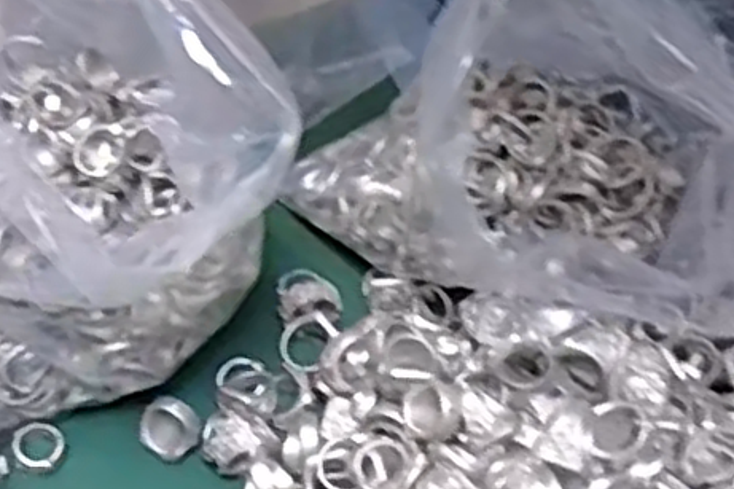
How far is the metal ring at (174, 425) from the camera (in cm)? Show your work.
Edge pixels: (169, 395), (169, 462)
True span ≈ 2.9 cm
Span in pixels = 462 - 395 = 67 px
Focal length ≈ 1040 px
Distance = focal length * true span / span in pixels = 1040 * 2.9 / 67 = 45.0 cm
